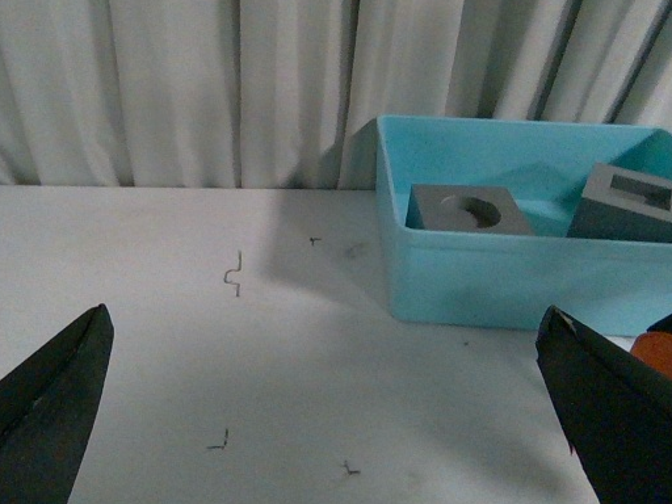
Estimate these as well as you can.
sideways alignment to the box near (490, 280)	17 cm to the right
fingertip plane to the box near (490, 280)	25 cm
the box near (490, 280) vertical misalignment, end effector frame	19 cm down
